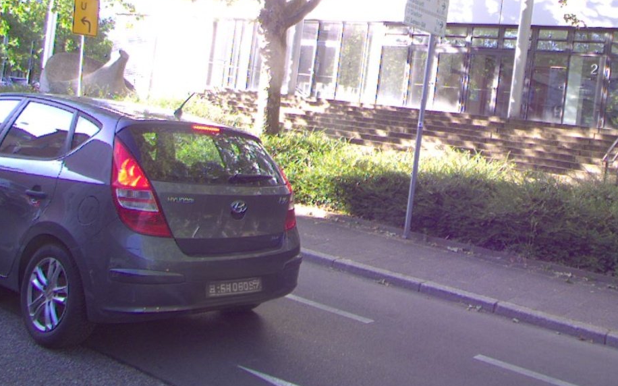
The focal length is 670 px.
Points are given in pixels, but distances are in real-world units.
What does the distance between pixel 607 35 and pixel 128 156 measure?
1926cm

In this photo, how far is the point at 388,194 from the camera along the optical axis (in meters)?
9.87

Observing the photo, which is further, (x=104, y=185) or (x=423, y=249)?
(x=423, y=249)

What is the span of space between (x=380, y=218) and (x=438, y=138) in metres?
8.10

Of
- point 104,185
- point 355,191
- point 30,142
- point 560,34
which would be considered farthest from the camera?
point 560,34

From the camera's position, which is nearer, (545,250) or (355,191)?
(545,250)

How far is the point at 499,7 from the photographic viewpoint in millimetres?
21832

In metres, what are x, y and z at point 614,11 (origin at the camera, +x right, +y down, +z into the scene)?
(9.55, -5.44, 19.37)

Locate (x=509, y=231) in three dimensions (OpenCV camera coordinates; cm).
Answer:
(262, 49, 850)

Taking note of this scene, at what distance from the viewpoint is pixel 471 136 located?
676 inches

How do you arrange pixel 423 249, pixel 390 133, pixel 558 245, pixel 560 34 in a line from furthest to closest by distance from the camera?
pixel 560 34
pixel 390 133
pixel 423 249
pixel 558 245

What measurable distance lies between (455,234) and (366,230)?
1333mm

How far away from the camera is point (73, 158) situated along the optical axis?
441 centimetres

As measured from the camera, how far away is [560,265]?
811 cm

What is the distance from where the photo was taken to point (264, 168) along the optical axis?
511 cm

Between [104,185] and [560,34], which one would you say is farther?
[560,34]

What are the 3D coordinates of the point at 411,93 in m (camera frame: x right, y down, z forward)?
(4.20, -3.90, 26.69)

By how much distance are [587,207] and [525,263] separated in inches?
44.9

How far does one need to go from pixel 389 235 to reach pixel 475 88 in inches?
945

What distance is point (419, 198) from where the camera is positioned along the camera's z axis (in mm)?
9584

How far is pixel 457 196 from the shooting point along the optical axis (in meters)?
9.41

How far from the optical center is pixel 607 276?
25.1 ft

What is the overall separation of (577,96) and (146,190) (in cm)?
1991
